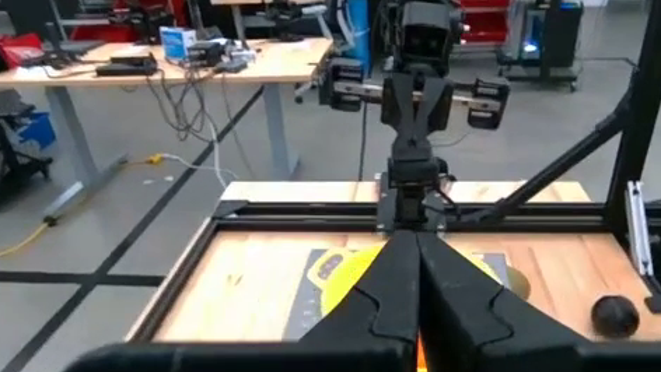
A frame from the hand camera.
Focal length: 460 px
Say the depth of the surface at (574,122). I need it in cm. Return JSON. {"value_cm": 312.5}
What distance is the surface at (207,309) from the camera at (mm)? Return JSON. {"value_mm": 703}
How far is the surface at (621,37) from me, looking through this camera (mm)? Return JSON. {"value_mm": 4761}
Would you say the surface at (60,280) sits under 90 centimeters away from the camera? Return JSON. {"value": false}
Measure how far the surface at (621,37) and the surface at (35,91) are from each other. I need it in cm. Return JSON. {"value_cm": 567.6}
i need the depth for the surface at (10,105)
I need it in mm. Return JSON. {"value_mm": 2893}
